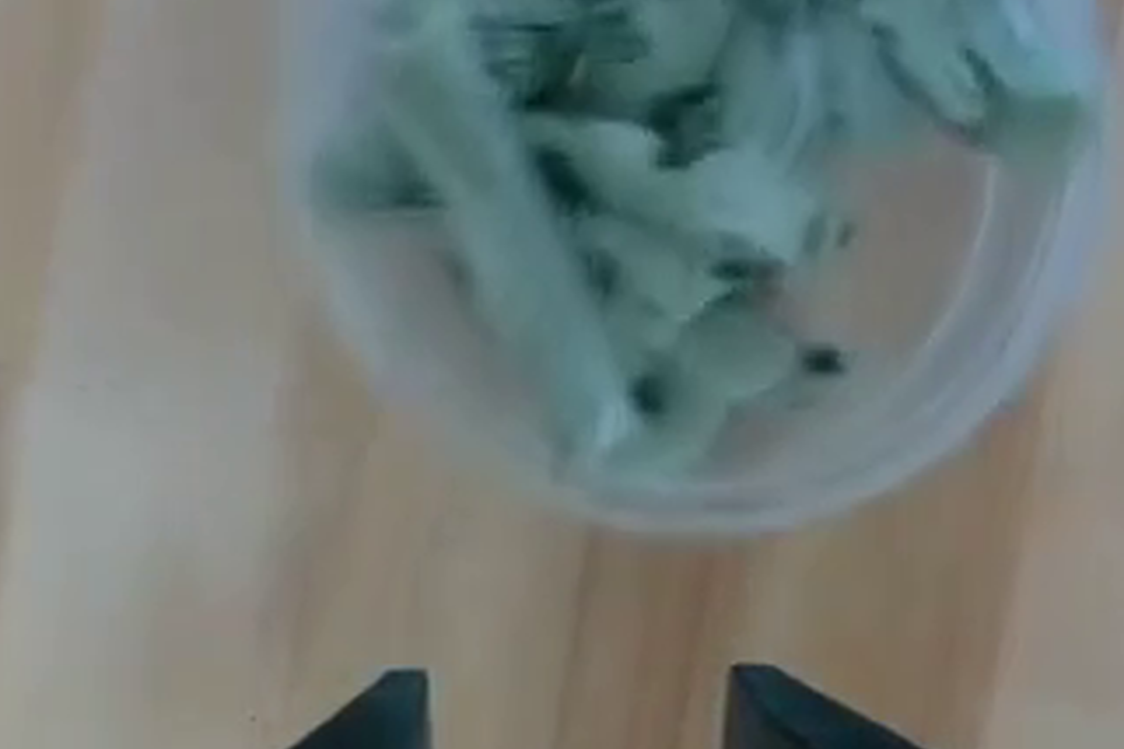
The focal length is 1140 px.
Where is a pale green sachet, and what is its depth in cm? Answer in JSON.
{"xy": [453, 124], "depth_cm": 13.4}
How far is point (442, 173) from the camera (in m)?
0.135
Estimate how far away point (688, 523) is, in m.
0.144
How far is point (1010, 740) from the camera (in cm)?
20.3
